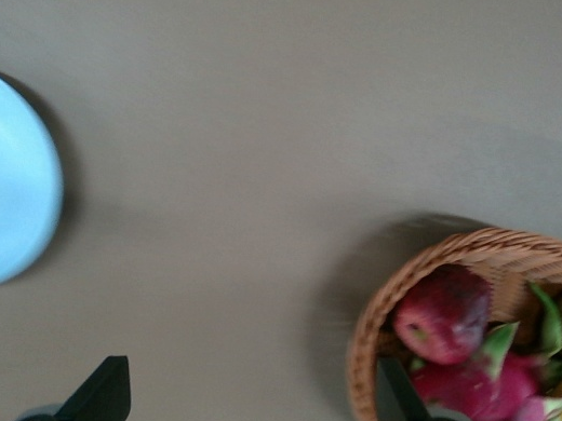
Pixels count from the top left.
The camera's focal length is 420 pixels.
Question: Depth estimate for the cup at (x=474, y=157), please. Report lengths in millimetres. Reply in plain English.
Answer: I can't spot any cup.

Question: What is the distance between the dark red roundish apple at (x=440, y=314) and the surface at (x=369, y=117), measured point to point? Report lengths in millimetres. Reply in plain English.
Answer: Taking depth into account, the dark red roundish apple at (x=440, y=314) and the surface at (x=369, y=117) are 182 millimeters apart.

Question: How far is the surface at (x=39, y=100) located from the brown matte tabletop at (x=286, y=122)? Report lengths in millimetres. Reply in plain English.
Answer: The distance of the surface at (x=39, y=100) from the brown matte tabletop at (x=286, y=122) is about 215 millimeters.

